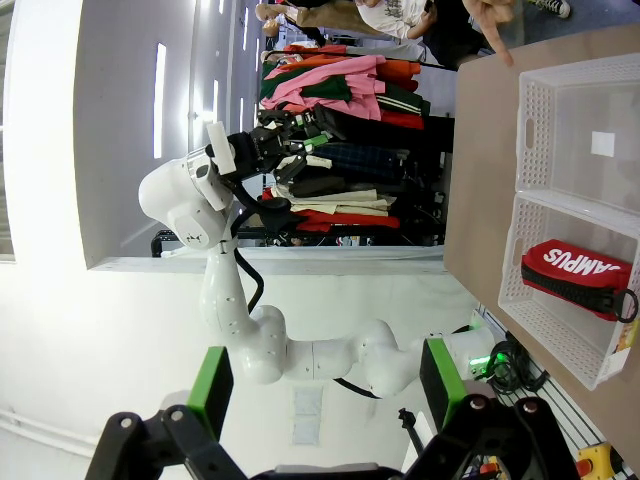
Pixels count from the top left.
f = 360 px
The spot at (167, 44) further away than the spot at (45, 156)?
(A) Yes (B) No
(A)
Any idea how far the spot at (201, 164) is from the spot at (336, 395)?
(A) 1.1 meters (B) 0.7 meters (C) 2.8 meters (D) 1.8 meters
(D)
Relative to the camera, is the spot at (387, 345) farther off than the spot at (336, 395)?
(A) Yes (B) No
(B)
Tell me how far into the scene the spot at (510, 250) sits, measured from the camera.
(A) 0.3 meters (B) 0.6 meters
(B)
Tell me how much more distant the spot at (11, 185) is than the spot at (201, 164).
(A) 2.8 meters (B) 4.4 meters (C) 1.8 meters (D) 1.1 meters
(D)
